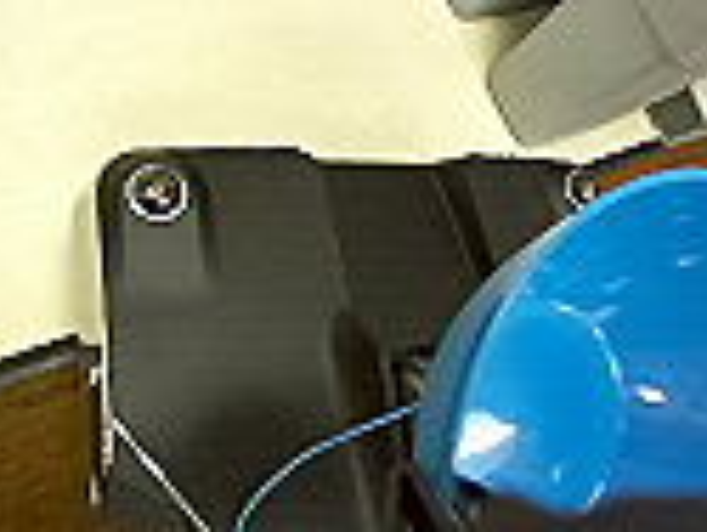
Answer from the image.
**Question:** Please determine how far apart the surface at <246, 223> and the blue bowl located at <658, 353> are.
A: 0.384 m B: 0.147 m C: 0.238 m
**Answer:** A

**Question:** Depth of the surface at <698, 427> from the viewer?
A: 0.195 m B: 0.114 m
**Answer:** A

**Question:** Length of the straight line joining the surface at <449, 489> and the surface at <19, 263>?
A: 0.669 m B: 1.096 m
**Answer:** A

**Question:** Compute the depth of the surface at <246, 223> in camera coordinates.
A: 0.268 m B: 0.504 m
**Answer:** B

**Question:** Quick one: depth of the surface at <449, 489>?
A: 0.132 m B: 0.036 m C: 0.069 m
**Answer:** A

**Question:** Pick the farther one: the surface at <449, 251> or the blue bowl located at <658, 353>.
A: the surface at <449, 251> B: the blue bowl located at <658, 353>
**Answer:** A

